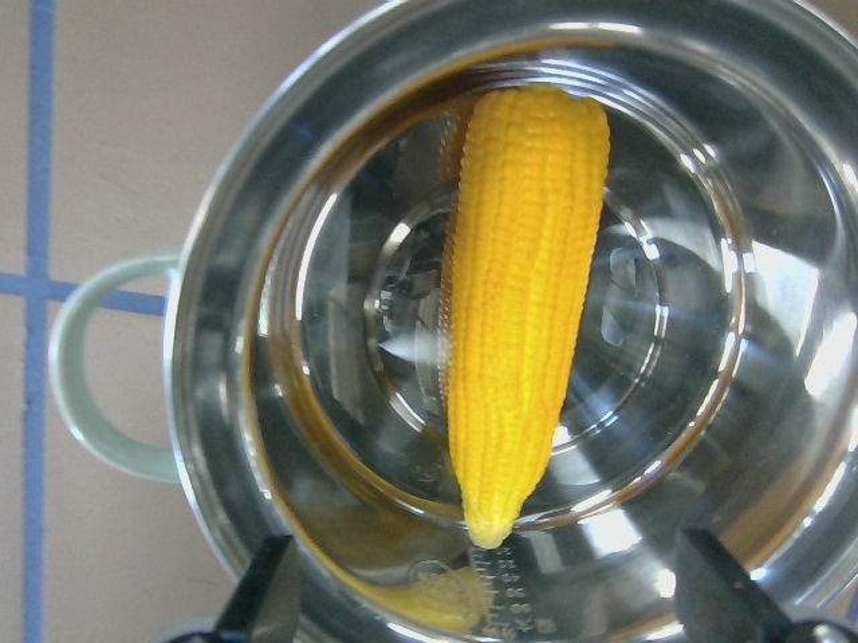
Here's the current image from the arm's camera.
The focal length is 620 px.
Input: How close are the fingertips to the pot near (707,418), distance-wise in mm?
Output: 147 millimeters.
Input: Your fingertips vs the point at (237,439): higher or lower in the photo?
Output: Lower.
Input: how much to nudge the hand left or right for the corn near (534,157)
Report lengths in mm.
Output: Right by 21 millimeters.
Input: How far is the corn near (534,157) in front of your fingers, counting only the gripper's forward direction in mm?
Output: 53 millimeters.
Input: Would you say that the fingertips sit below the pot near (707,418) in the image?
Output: Yes.
